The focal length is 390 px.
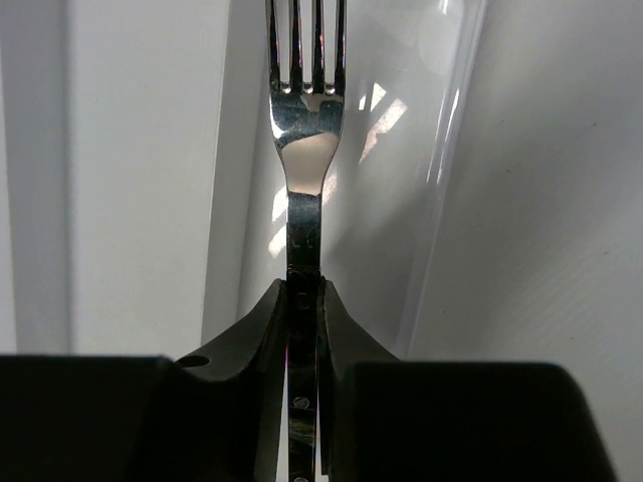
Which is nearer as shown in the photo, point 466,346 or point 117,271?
point 466,346

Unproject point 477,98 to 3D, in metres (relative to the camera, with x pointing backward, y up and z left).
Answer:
(-0.158, 0.060, -0.063)

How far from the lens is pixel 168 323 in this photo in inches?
8.26

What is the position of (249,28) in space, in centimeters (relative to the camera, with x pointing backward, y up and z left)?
(-16.6, 9.3, 3.1)

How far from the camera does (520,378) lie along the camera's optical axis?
33mm

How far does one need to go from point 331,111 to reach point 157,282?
13.6 centimetres

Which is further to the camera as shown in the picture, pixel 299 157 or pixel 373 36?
pixel 373 36

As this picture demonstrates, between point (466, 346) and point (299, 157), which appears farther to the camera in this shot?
point (466, 346)

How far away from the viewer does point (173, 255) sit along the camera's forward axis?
0.200 m

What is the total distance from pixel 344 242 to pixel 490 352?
0.085 m

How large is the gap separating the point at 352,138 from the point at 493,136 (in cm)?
5.8

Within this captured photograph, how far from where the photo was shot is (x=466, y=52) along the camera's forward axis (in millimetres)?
155

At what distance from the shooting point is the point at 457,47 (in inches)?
6.07

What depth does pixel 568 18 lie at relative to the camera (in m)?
0.146

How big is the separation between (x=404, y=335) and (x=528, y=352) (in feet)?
0.184

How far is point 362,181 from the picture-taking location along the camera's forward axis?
0.173m

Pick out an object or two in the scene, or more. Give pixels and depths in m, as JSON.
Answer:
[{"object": "white cutlery tray", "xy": [132, 151], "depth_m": 0.191}, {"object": "dark-handled silver fork", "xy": [303, 111], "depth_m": 0.121}]

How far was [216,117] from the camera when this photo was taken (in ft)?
0.586
